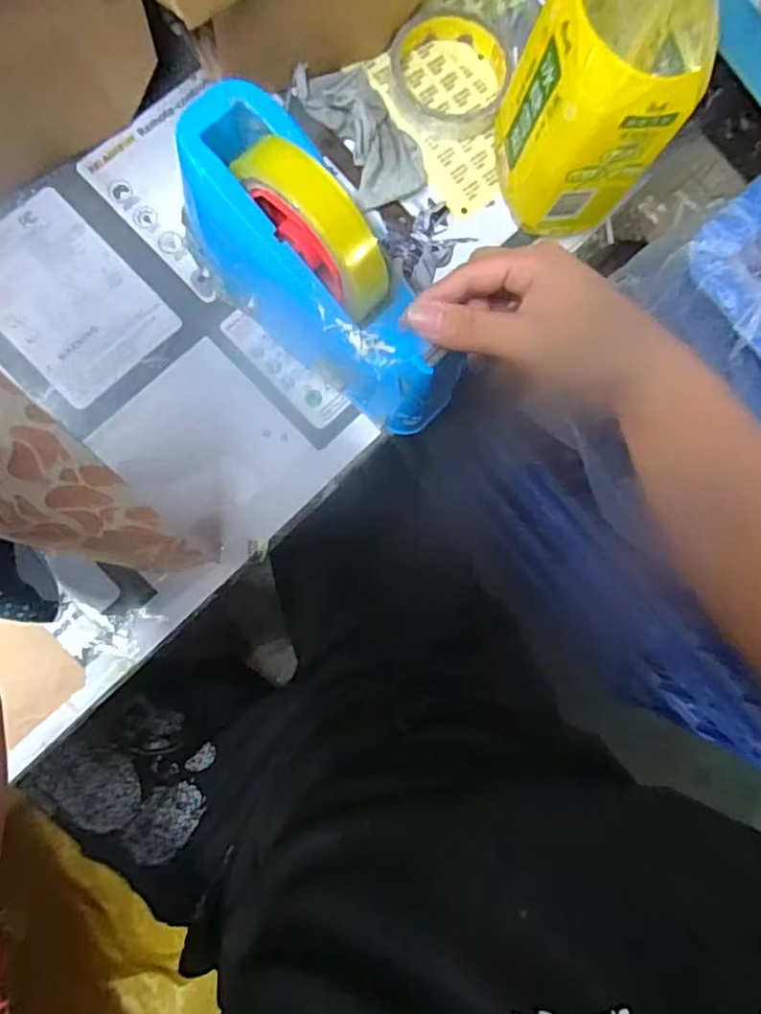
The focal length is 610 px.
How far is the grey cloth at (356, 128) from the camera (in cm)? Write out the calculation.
Edges: (300, 65), (396, 201)
Actual size ≈ 11.6 cm
Size in pixels = √((396 - 300)² + (201 - 65)²) = 166 px
Distance = focal length · actual size / size in pixels = 610 · 11.6 / 166 = 42.6 cm
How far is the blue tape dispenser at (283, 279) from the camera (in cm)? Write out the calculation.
Edges: (188, 103), (415, 433)
Actual size ≈ 24.2 cm
Size in pixels = √((415 - 188)² + (433 - 103)²) = 401 px
Distance = focal length · actual size / size in pixels = 610 · 24.2 / 401 = 36.8 cm
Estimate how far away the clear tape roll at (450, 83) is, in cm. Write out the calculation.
Edges: (450, 10), (451, 140)
Actual size ≈ 9.2 cm
Size in pixels = √((451 - 450)² + (140 - 10)²) = 130 px
Distance = focal length · actual size / size in pixels = 610 · 9.2 / 130 = 43.2 cm
